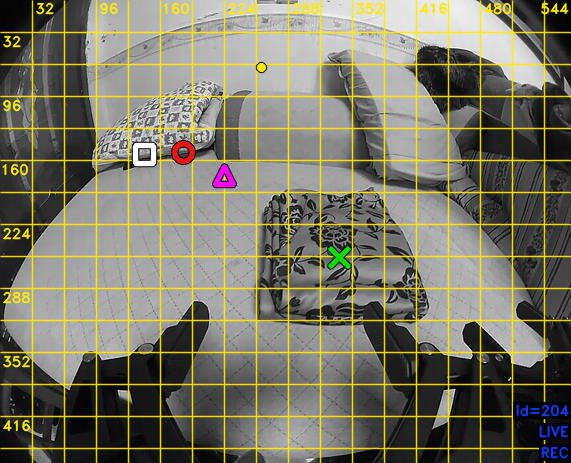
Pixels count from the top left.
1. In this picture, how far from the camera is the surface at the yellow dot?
683 mm
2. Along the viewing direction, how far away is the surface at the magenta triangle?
562 mm
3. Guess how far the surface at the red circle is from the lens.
640 mm
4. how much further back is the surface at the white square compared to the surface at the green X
300 mm
